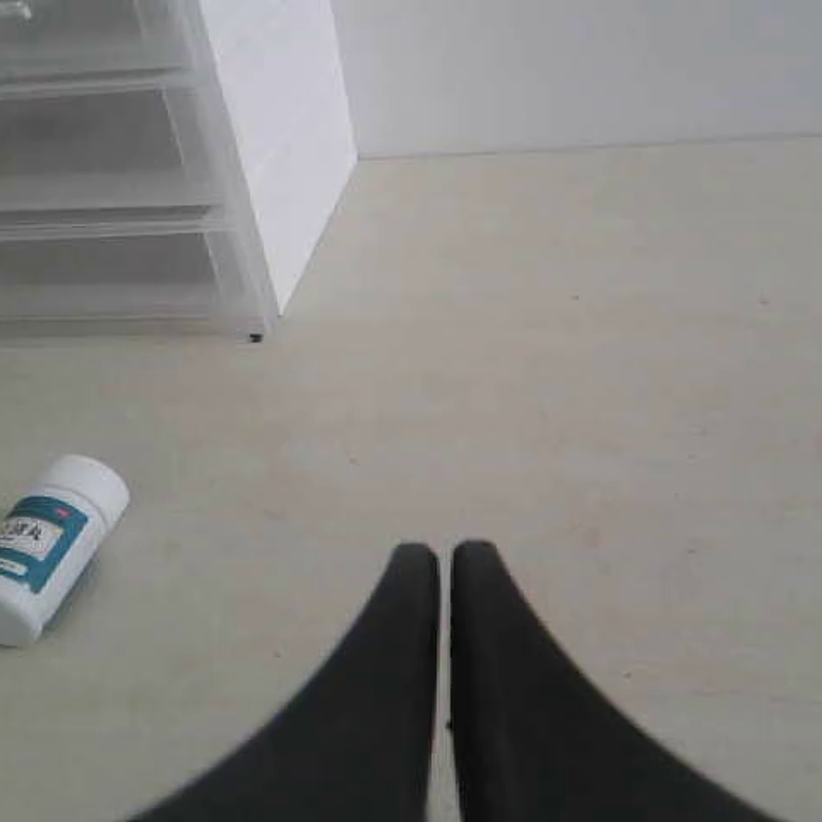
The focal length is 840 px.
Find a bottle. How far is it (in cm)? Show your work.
Pixel: (38, 548)
Edges: (2, 523), (79, 579)
Size in the image = sqrt((79 - 2)^2 + (579 - 523)^2) = 95 px
Actual size ≈ 3.7 cm
Distance = focal length * actual size / size in the image = 840 * 3.7 / 95 = 32.7 cm
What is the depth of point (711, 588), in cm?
32.3
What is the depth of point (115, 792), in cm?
28.3
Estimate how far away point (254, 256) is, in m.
0.491
